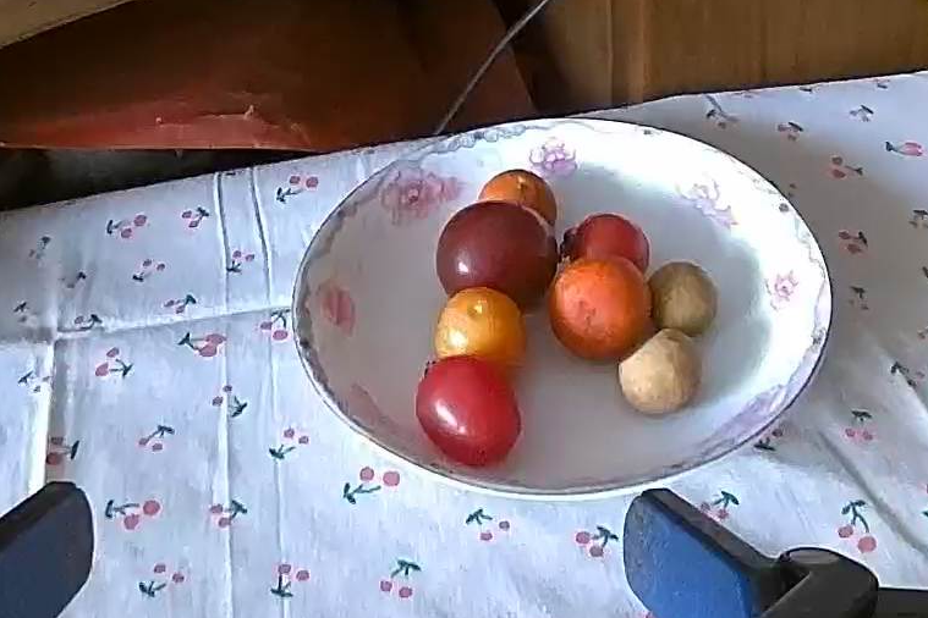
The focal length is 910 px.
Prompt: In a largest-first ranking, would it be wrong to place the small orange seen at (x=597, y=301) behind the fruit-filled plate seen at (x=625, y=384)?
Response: no

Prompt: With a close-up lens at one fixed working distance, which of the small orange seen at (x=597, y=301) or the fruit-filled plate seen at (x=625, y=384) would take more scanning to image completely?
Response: the fruit-filled plate

